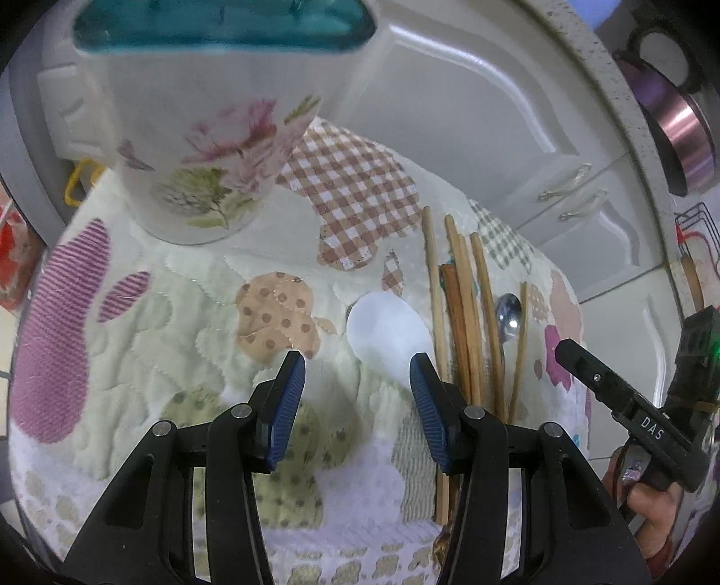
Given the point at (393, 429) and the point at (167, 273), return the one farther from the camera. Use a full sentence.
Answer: Of the point at (393, 429) and the point at (167, 273), the more remote from the camera is the point at (393, 429).
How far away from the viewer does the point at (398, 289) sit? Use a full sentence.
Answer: Along the camera's viewing axis, the point at (398, 289) is 18.0 centimeters out.
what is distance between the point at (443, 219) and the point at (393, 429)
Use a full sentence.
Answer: distance from the point at (443, 219) to the point at (393, 429) is roughly 17.7 centimeters
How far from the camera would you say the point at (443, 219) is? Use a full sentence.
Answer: The z-distance from the camera to the point at (443, 219) is 23.1 centimeters.
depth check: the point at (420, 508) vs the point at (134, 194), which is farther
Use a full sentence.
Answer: For the point at (420, 508) versus the point at (134, 194), the deeper object is the point at (420, 508).
